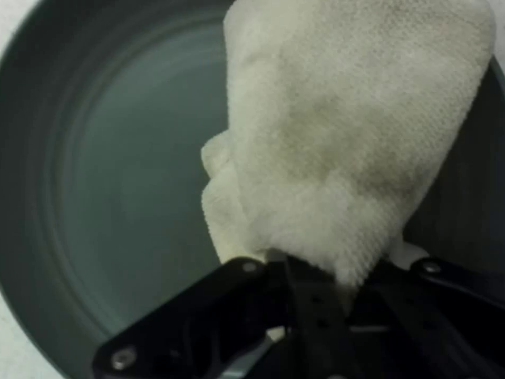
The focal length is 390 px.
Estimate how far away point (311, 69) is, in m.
0.136
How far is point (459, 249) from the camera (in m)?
0.169
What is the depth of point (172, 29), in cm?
19.5
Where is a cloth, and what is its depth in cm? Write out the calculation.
Position in the image: (355, 72)
Edge pixels: (228, 110), (449, 148)
Apparent span = sqrt((449 - 228)^2 + (148 - 110)^2) = 224 px
Real span ≈ 7.7 cm
Distance from the camera = focal length * real span / apparent span = 390 * 7.7 / 224 = 13.4 cm
